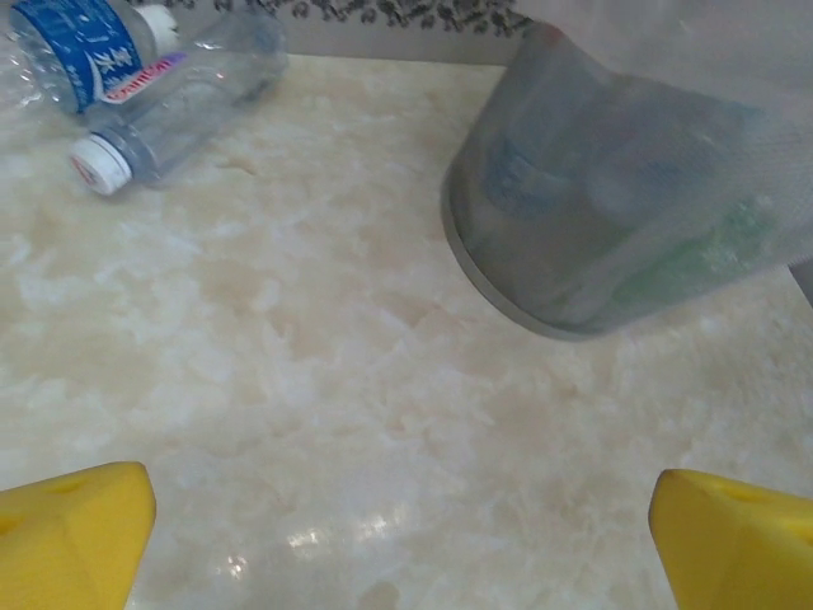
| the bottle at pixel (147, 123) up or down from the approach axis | up |
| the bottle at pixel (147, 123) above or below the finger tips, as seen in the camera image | above |
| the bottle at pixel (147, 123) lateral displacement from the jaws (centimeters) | left by 15.7 |
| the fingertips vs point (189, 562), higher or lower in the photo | higher |
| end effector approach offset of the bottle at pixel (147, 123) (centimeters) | 25.5 |
